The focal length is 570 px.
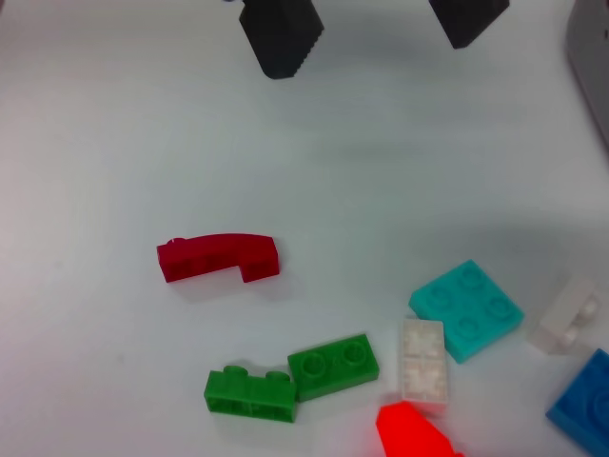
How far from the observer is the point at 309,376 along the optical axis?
0.204 meters

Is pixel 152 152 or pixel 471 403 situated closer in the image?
pixel 471 403

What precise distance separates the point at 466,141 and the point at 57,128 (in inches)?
8.03

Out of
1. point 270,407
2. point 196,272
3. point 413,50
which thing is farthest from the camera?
point 413,50

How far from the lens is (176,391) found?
212mm

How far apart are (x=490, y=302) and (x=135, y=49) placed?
0.774 ft

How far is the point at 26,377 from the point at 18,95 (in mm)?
161

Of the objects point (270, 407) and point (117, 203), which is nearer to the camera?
point (270, 407)

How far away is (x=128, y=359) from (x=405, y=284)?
0.371ft

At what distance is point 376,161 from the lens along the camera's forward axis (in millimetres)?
279

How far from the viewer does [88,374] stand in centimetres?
21.6

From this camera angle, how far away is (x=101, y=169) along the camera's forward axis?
0.903 feet

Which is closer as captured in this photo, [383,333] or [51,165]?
[383,333]

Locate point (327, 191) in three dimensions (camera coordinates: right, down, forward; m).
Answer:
(0.008, -0.019, 0.268)

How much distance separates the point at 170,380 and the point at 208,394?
24mm

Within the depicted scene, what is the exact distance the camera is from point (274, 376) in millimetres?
204

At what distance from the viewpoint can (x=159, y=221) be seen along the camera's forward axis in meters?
0.258

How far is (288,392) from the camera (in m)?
0.198

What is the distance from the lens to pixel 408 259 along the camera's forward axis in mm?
247

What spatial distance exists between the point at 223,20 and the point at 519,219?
20.6cm

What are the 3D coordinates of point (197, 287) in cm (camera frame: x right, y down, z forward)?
(-4.7, 2.3, 23.8)

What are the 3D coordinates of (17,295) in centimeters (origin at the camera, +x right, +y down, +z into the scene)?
(-11.8, 2.6, 23.5)

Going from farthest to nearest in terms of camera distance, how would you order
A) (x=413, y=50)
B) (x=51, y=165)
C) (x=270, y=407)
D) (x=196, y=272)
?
(x=413, y=50) → (x=51, y=165) → (x=196, y=272) → (x=270, y=407)
